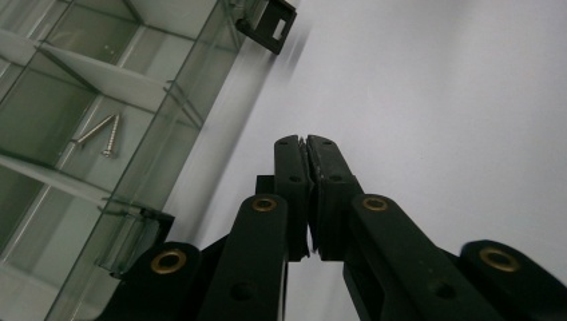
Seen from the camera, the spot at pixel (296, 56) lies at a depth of 159 millimeters.
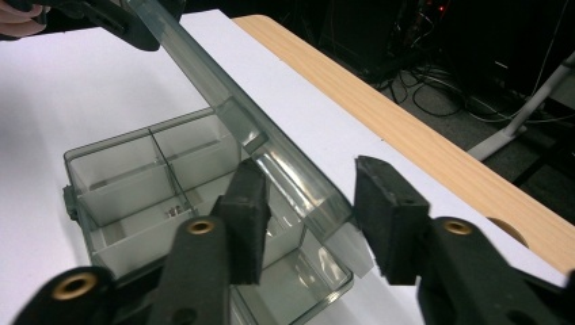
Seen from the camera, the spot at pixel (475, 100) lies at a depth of 1546 millimeters.
